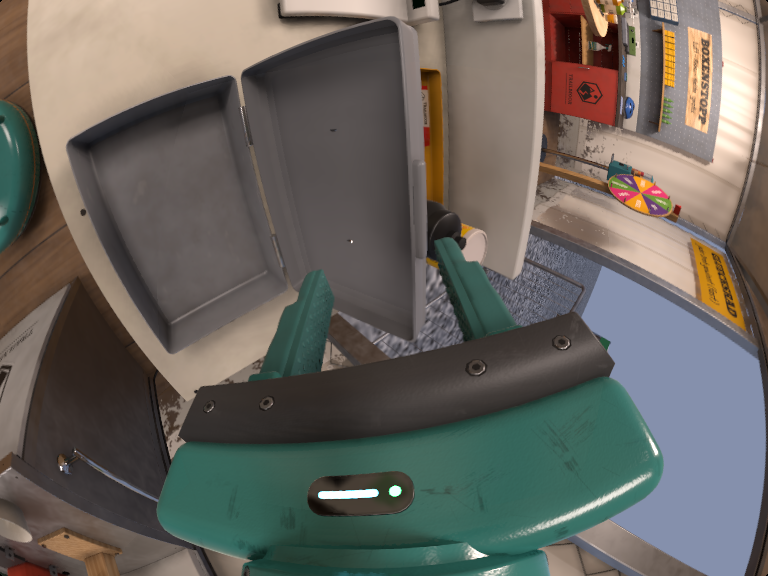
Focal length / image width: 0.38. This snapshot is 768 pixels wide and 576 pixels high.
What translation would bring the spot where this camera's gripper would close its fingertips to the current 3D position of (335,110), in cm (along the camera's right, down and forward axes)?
(-3.6, -12.8, 4.0)

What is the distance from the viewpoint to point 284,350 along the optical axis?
0.325 ft

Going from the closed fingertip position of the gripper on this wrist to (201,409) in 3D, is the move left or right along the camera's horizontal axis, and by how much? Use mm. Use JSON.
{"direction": "left", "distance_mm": 51}

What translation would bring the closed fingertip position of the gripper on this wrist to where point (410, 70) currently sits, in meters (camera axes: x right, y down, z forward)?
(0.016, -0.113, -0.023)

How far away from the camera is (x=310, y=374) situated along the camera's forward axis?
6.9cm

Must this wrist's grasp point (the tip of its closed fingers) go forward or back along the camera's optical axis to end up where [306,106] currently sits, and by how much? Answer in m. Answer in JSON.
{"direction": "forward", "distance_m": 0.051}

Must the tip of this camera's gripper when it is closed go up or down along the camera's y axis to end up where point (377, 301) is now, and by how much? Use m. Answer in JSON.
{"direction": "down", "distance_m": 0.023}

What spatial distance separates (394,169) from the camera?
0.197 meters

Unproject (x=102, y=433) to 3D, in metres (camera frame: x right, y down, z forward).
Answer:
(-0.789, 0.408, 0.454)

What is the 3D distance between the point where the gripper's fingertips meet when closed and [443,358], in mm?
94

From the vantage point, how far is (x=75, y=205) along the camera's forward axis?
0.529 ft

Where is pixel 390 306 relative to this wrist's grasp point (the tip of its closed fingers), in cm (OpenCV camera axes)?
(0.8, 2.8, 13.4)

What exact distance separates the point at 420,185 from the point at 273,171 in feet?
0.562

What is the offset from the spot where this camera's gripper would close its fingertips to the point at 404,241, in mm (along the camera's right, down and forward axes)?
(18, -28, 78)

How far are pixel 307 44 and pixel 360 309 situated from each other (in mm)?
246

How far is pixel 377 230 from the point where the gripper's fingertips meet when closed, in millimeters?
97

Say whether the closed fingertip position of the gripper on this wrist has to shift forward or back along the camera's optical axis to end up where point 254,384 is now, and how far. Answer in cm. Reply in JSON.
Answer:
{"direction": "back", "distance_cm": 8.2}

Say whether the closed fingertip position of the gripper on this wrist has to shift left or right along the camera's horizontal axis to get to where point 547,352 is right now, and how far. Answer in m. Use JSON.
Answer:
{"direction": "right", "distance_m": 0.037}

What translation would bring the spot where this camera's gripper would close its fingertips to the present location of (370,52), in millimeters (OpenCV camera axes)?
(-8, -149, -4)

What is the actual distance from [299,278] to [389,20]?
11.23 inches
